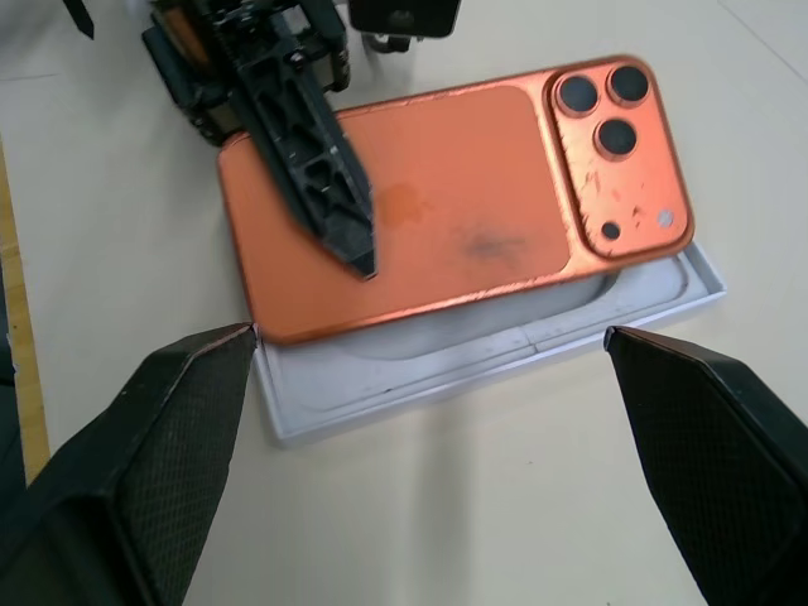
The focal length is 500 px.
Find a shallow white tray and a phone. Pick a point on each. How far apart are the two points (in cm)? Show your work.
Shallow white tray: pixel (504, 347), depth ≈ 19.1 cm
Phone: pixel (428, 191), depth ≈ 17.2 cm
Offset across the image ≈ 6.4 cm
Depth offset = 19.1 - 17.2 = 1.9 cm
Straight-line distance = √(offset across the image² + depth offset²) = √(6.4² + 1.9²) = 6.7 cm
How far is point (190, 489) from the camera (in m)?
0.068
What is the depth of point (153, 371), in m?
0.068
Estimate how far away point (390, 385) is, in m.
0.186
